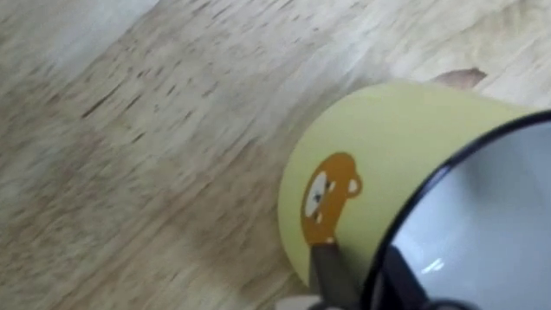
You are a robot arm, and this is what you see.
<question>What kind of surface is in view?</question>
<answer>It is a light wooden surface with visible grain and small dark streaks.</answer>
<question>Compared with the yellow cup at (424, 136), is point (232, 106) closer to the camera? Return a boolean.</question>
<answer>false</answer>
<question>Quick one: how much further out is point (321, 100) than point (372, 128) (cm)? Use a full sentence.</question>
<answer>The additional distance from the camera to point (321, 100), beyond point (372, 128), is 5.6 centimetres.</answer>
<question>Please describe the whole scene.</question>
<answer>A yellow cup decorated with a cartoon bear is at the right of the view, with its white interior and black rim partly cut off by the edge. Dark parts, likely of a gripper, reach in at the bottom near the rim. The rest of the view is pale, grainy wood, and the picture is a little blurry.</answer>
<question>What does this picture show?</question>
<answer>It shows a yellow cup with a brown-orange bear on its side, a black rim and a white inside, with dark gripper parts close to it.</answer>
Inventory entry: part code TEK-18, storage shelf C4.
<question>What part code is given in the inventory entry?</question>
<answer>The part code is TEK-18.</answer>
